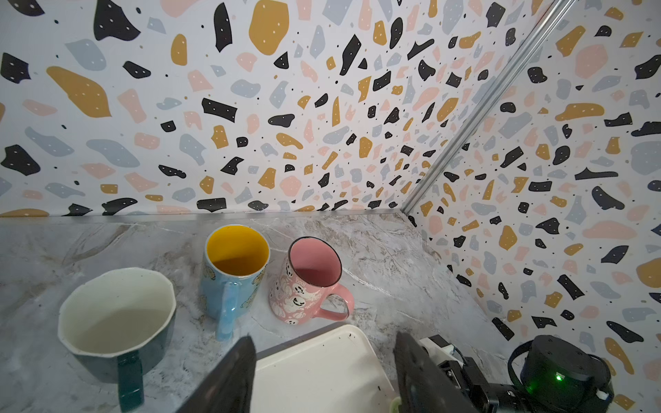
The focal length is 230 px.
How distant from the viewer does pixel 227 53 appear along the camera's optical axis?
33.3cm

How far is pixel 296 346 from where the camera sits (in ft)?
1.17

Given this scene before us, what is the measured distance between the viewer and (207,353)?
1.036 ft

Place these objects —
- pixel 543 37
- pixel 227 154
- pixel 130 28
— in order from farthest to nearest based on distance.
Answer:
pixel 543 37 > pixel 227 154 > pixel 130 28

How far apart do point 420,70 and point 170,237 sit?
593mm

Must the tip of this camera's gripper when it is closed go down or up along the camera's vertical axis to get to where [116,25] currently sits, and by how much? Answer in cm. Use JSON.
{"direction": "up", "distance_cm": 25.8}

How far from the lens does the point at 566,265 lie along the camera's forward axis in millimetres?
565

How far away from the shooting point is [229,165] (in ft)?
1.49

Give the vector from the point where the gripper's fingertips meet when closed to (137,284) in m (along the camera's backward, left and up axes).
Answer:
(-0.157, 0.204, -0.017)

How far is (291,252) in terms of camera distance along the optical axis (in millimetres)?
352

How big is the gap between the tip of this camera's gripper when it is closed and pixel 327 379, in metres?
0.32

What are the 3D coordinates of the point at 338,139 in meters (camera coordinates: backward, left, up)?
(-0.533, -0.028, 0.167)

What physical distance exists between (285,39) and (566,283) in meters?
0.79

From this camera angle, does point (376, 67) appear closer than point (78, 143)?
No

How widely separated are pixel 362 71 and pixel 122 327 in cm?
51.7

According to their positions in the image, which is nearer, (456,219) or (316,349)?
(316,349)

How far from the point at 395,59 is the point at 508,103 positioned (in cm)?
40.9

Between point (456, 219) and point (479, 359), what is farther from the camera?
point (456, 219)

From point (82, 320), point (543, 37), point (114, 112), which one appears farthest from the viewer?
point (543, 37)

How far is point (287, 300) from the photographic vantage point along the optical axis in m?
0.35

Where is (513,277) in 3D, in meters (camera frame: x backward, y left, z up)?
(-0.644, -0.519, -0.157)

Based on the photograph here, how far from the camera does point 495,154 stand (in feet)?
2.20

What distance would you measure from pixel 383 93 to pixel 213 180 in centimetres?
39.5

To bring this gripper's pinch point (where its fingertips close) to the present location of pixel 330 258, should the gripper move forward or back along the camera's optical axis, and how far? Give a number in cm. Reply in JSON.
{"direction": "forward", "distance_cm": 28.6}

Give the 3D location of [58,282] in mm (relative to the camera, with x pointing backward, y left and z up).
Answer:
(-302, 350, -79)

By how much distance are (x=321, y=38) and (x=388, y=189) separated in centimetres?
48.5

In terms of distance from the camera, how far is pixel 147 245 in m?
0.38
